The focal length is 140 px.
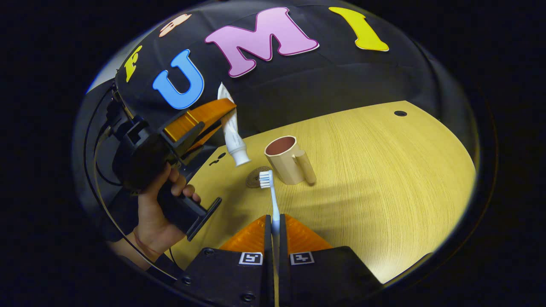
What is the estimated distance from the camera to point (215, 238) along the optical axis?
9.55 inches

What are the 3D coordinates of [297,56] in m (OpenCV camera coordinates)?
(0.080, -0.375, 0.327)

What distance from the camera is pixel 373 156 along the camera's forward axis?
0.791 feet

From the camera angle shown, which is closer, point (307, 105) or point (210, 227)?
point (210, 227)

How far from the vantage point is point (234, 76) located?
1.326 feet

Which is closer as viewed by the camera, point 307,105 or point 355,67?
point 355,67

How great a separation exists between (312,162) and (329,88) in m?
0.32

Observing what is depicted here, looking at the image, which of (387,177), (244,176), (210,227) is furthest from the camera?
(244,176)

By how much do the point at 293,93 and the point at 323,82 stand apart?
0.408ft

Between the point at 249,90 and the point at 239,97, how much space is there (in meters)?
0.06

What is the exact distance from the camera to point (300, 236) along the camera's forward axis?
3.65 inches

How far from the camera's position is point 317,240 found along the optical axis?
0.08m

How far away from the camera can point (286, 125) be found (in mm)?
573

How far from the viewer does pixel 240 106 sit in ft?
1.69

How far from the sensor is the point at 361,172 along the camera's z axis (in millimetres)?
229

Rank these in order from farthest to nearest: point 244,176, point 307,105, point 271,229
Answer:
point 307,105
point 244,176
point 271,229

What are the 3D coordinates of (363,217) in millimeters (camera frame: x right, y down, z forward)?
(140, 106, 158)

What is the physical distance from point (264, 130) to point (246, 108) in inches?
5.51

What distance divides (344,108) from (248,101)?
0.38 metres

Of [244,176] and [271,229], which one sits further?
[244,176]

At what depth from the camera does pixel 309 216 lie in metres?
0.21

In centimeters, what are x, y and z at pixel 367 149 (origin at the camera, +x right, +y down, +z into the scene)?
(22.0, -2.2, 26.7)

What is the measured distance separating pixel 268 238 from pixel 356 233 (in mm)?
148
